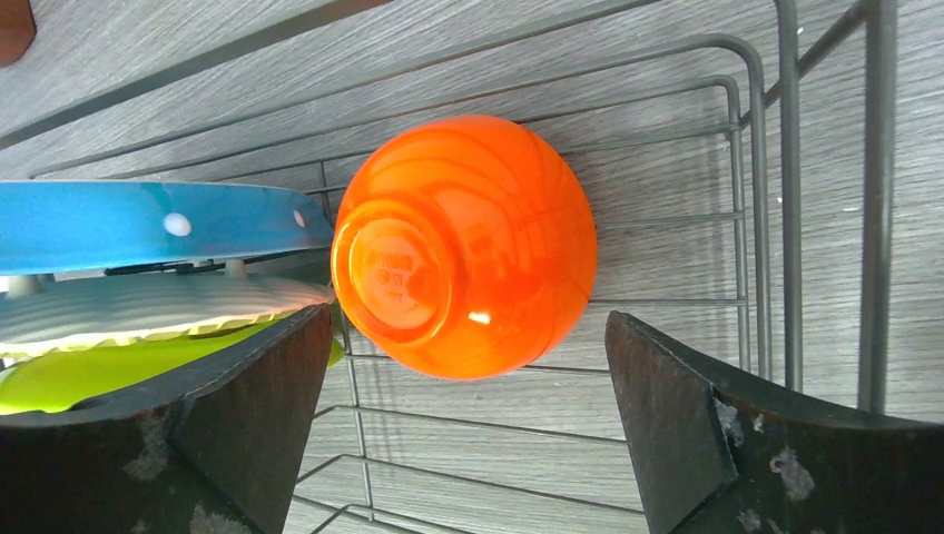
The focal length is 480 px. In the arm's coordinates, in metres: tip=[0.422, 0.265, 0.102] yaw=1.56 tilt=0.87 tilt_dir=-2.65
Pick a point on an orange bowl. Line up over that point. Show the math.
Orange bowl: at (463, 249)
Spot straight below the gripper: (477, 317)
Error right in the image ≈ -0.004 m
Error up in the image ≈ 0.022 m
Image right, in the arm's axes = (cos(yaw), sin(yaw)) = (cos(1.56), sin(1.56)) = (0.011, 1.000)
Image up, in the arm's axes = (-sin(yaw), cos(yaw)) = (-1.000, 0.011)
Move = error right × image right + error up × image up = -0.004 × (0.011, 1.000) + 0.022 × (-1.000, 0.011) = (-0.022, -0.004) m
Target = tip + move = (0.422, 0.265) + (-0.022, -0.004) = (0.400, 0.261) m
Distance to move = √((-0.022)² + (-0.004)²) = 0.022 m
Lined up before the move (within 0.02 m)? 0.022 ≥ 0.02, so no
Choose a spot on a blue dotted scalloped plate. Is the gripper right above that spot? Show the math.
Blue dotted scalloped plate: at (77, 225)
Spot straight below the gripper: (477, 317)
Error right in the image ≈ -0.088 m
Error up in the image ≈ 0.030 m
Image right, in the arm's axes = (cos(yaw), sin(yaw)) = (cos(1.56), sin(1.56)) = (0.011, 1.000)
Image up, in the arm's axes = (-sin(yaw), cos(yaw)) = (-1.000, 0.011)
Move = error right × image right + error up × image up = -0.088 × (0.011, 1.000) + 0.030 × (-1.000, 0.011) = (-0.031, -0.088) m
Target = tip + move = (0.422, 0.265) + (-0.031, -0.088) = (0.391, 0.177) m
Distance to move = √((-0.031)² + (-0.088)²) = 0.093 m
Lined up (within 0.02 m)? 0.093 ≥ 0.02, so no
